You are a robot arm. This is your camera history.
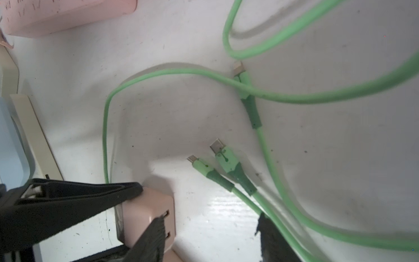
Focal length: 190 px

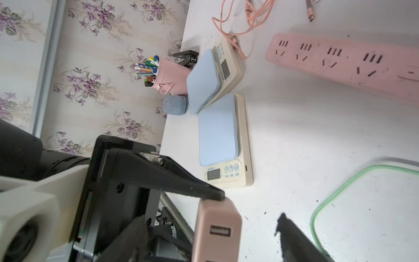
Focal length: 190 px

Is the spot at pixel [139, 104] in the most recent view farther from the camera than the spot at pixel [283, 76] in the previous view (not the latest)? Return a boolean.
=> true
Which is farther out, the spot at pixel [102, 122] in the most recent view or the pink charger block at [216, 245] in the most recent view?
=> the spot at pixel [102, 122] in the most recent view
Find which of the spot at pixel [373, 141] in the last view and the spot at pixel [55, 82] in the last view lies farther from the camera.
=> the spot at pixel [55, 82] in the last view
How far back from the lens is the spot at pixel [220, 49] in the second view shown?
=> approx. 451 mm
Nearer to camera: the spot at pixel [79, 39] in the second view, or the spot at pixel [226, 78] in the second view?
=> the spot at pixel [226, 78] in the second view
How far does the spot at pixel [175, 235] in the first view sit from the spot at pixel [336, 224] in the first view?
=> approx. 122 mm
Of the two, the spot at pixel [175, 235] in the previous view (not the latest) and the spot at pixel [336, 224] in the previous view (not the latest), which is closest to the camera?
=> the spot at pixel [336, 224] in the previous view (not the latest)
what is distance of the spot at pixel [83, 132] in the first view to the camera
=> approx. 225 mm
